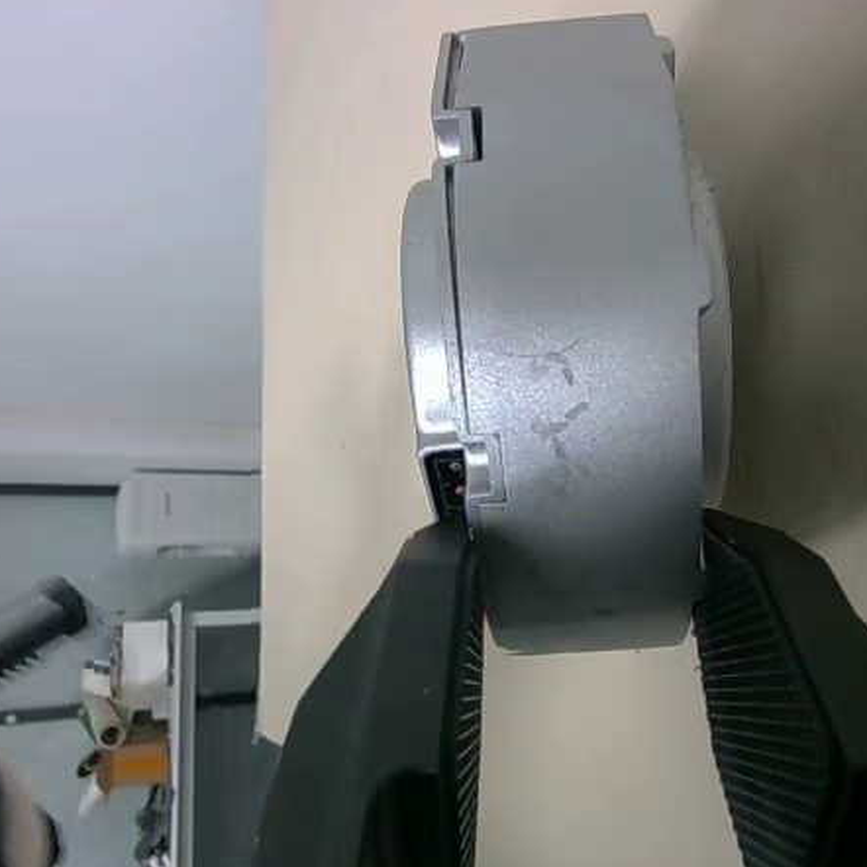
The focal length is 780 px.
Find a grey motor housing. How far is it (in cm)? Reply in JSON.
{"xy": [565, 283], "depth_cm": 8.1}
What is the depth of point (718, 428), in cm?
9.0
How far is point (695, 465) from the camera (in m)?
0.080
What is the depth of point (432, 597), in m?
0.075
